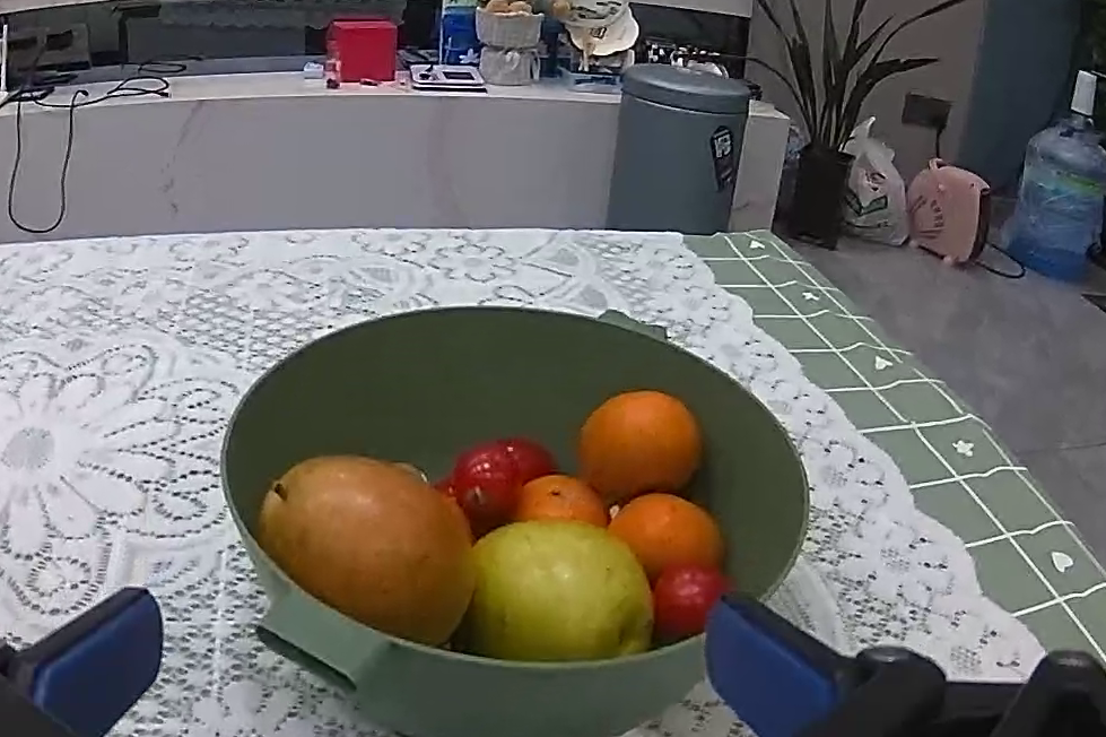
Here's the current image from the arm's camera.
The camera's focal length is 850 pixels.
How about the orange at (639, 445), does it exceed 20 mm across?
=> Yep.
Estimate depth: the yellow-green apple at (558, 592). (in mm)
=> 255
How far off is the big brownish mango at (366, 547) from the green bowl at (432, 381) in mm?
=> 136
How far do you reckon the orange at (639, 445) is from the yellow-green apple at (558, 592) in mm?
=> 83
